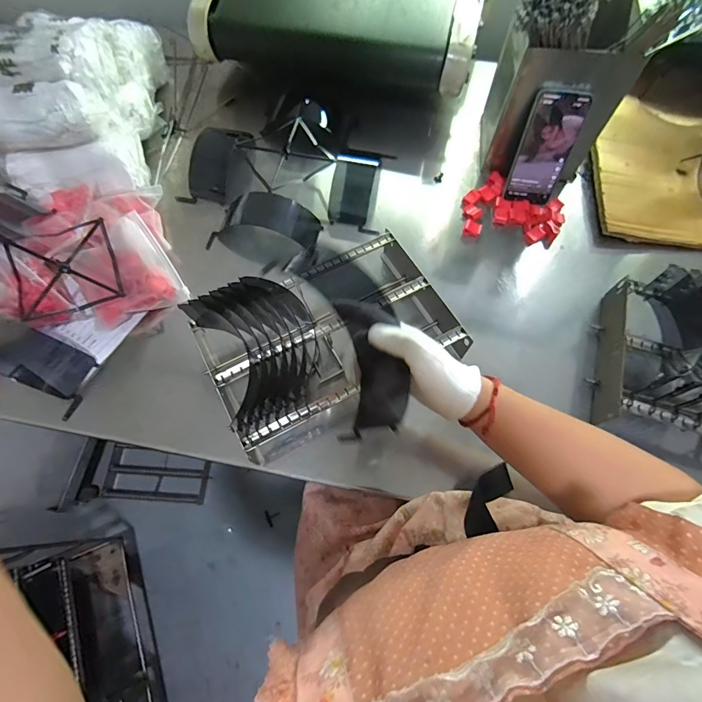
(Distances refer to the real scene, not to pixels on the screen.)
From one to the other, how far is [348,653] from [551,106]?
0.658 m

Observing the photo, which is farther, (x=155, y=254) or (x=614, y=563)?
(x=155, y=254)

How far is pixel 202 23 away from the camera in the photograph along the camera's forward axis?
66.3cm

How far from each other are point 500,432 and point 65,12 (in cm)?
175.1

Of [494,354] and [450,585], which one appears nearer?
[450,585]

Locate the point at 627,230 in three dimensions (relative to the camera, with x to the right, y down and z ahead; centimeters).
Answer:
(43.7, -19.1, 61.1)

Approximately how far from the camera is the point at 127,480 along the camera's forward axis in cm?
122.4

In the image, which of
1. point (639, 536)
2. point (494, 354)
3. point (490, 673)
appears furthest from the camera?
point (494, 354)

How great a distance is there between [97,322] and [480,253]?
2.437 ft

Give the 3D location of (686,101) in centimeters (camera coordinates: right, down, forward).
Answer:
(57.8, -43.1, 66.5)

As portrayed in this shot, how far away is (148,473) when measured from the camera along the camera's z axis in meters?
1.229

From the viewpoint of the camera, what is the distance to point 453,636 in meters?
0.217

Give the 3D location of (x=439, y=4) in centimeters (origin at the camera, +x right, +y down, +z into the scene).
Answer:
(14.6, -56.9, 63.3)

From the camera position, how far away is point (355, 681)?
21.2 cm

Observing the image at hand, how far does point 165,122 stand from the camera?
0.719m

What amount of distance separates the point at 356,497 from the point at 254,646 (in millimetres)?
909

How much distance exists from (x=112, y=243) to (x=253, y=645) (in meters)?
1.131

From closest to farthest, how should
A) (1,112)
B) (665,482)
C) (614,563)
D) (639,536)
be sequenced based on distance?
(614,563) < (639,536) < (665,482) < (1,112)

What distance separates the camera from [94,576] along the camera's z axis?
1.062 m

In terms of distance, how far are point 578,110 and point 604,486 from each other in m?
0.504

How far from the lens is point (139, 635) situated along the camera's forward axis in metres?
1.040

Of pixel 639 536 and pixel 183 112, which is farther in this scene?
pixel 183 112

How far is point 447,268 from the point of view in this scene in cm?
92.5
